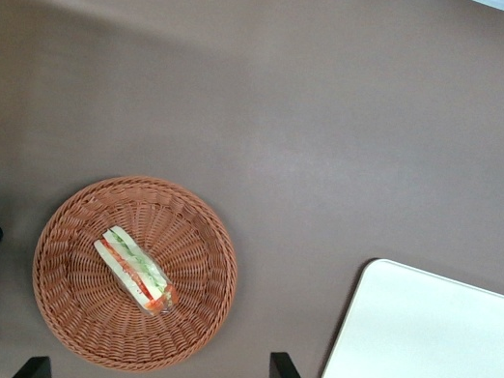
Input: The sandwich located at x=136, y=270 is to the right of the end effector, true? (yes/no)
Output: No
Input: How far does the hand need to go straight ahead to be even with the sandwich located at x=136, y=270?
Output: The sandwich located at x=136, y=270: 34.0cm.
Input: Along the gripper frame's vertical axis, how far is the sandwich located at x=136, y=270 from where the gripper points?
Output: Shift 5.2cm down.
